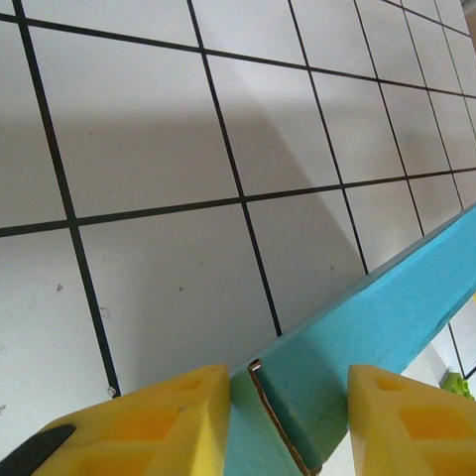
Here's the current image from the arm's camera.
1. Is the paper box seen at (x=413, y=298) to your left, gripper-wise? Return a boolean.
False
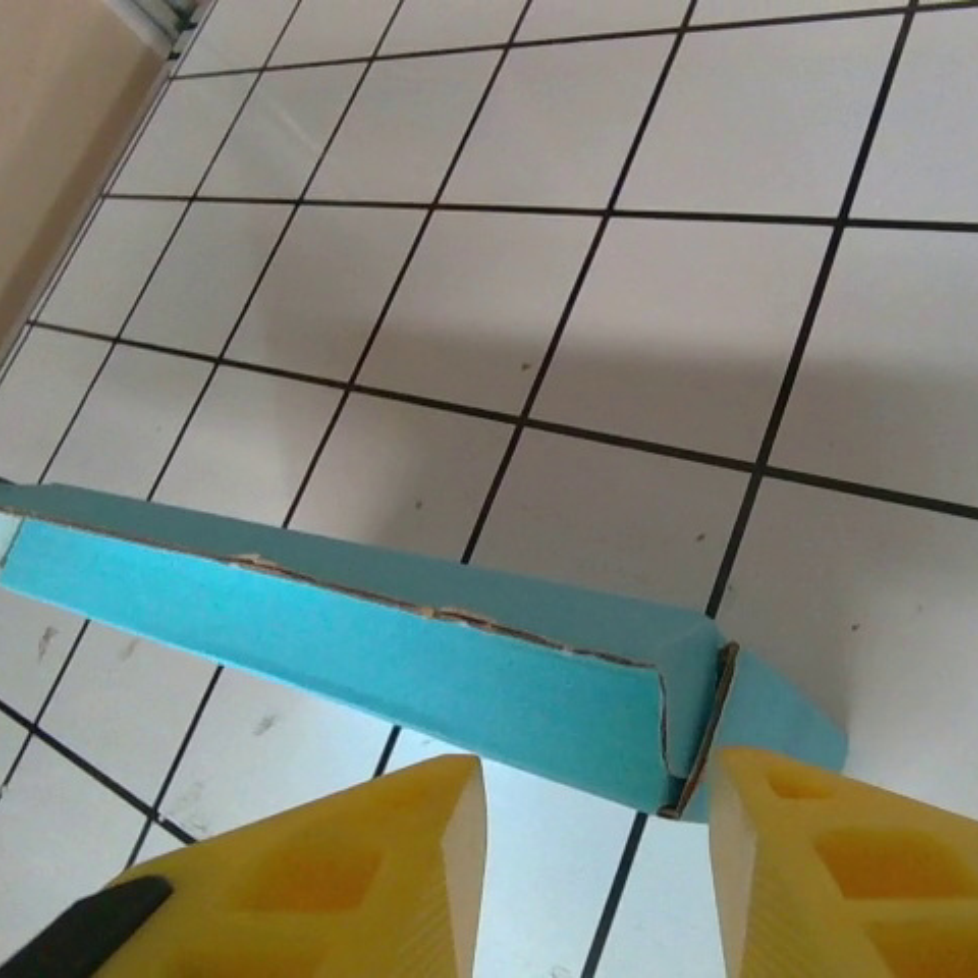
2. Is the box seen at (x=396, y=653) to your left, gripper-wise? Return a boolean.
True
